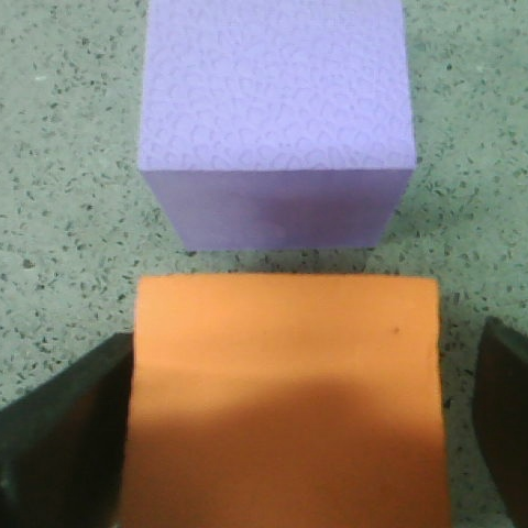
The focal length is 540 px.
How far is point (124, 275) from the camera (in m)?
0.17
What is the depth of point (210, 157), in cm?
11.6
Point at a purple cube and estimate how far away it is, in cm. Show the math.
Location: (277, 143)
Edge pixels: (141, 124), (411, 124)
Size in pixels = 411 − 141 = 270 px
True size ≈ 5.9 cm
Distance = focal length × true size ÷ size in pixels = 540 × 5.9 ÷ 270 = 11.8 cm
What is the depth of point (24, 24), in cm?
19.5
